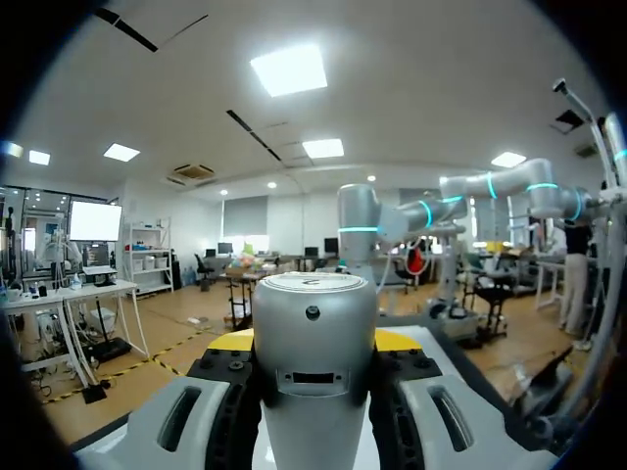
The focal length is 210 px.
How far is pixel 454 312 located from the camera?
169.1cm

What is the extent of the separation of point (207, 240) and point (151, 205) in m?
2.09

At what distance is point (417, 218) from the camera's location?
0.61m

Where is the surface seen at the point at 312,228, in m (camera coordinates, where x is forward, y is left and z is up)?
(5.284, 0.162, 0.352)

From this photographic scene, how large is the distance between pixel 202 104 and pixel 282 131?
1.22 metres

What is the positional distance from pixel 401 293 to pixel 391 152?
8.867ft

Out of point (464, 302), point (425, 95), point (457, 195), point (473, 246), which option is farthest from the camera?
point (473, 246)

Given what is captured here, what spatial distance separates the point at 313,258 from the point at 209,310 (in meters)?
2.54

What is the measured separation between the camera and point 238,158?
331.8cm

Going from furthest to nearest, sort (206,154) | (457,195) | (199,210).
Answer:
(199,210), (206,154), (457,195)

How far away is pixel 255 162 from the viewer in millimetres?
3603

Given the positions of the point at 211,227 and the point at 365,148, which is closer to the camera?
the point at 365,148

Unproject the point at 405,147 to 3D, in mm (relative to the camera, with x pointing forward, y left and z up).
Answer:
(3030, -1464, 1609)

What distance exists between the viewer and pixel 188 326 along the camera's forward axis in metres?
2.21

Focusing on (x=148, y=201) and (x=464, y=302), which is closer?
(x=464, y=302)

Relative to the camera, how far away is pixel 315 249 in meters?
5.07

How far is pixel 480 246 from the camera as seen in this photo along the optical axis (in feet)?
13.03

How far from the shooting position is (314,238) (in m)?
5.28

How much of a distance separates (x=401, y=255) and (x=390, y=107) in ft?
11.80

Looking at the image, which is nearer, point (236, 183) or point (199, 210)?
point (236, 183)

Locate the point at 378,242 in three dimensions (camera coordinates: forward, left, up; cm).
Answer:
(51.9, -15.5, 0.0)

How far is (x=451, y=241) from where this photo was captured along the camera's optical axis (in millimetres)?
1948

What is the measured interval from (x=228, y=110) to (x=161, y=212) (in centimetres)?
357.5
